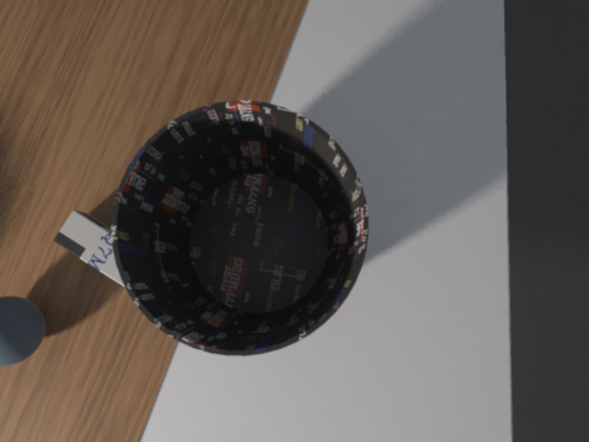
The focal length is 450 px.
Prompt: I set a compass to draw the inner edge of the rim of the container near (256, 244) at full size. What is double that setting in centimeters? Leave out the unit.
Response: 11

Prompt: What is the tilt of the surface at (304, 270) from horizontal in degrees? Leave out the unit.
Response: 0

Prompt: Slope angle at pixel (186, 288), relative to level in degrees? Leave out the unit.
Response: 84

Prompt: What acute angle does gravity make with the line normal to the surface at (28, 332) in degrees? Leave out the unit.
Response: 66

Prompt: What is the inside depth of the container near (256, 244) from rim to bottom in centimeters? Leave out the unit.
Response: 11

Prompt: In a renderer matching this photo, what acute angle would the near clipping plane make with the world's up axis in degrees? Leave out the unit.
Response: 83

